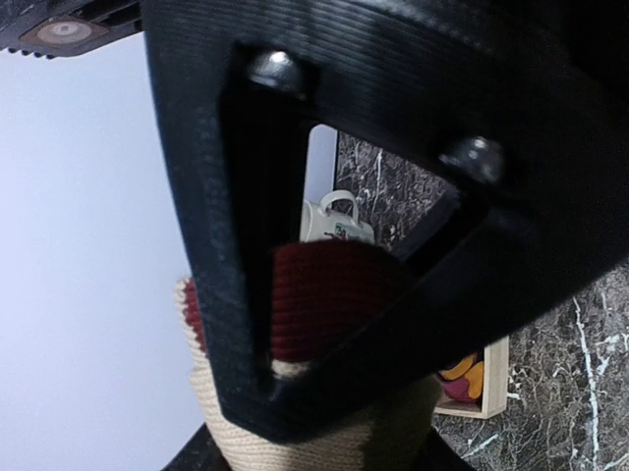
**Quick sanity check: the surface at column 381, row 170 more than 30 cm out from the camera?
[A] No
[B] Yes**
B

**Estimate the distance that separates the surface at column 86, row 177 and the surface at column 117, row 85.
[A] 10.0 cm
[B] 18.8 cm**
B

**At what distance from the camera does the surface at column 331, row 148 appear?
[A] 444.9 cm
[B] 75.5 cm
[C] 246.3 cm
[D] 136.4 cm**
B

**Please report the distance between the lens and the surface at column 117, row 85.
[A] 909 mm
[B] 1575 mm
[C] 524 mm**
C

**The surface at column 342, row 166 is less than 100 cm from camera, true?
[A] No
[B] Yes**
B

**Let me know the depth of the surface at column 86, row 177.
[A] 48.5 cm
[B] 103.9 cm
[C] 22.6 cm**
A

